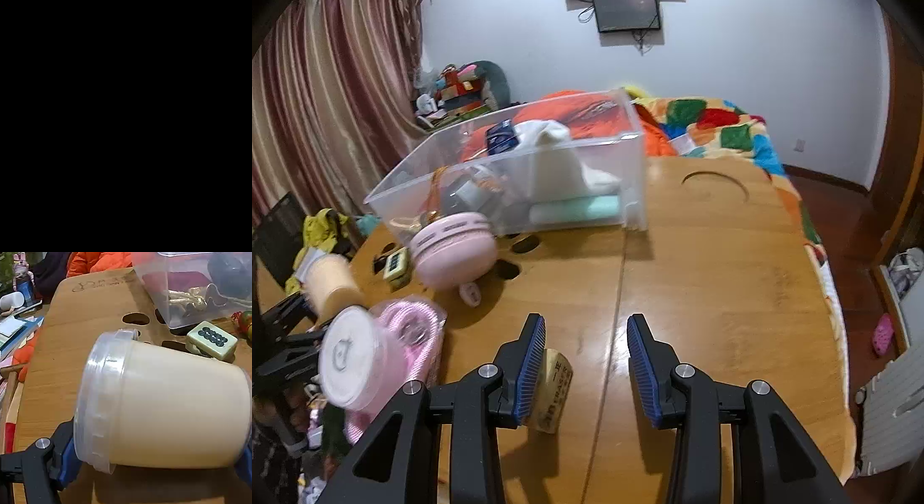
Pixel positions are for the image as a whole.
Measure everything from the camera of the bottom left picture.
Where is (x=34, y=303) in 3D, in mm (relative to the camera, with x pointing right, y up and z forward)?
(-469, 349, 926)

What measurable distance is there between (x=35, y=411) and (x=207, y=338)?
0.140m

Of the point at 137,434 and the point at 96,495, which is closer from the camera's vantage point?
the point at 137,434

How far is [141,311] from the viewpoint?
20.1 centimetres

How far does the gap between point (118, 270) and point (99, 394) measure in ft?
0.831

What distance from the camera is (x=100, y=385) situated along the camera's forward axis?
0.236 feet

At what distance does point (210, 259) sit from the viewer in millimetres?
123

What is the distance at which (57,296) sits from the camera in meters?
0.248

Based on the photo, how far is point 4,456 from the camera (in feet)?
0.252

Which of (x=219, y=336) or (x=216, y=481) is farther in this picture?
(x=219, y=336)

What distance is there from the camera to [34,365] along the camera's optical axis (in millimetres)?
175

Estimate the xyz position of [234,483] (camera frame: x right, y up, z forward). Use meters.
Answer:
(0.057, -0.061, 0.094)

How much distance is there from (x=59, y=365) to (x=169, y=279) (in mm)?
112

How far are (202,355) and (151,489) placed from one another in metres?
0.103

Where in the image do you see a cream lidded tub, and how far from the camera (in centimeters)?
(164,404), 7.2 centimeters

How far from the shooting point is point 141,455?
0.077 meters

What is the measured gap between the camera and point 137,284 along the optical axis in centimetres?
23.7

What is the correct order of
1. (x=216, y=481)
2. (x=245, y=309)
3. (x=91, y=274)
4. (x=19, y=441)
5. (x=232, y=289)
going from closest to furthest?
1. (x=216, y=481)
2. (x=19, y=441)
3. (x=232, y=289)
4. (x=245, y=309)
5. (x=91, y=274)
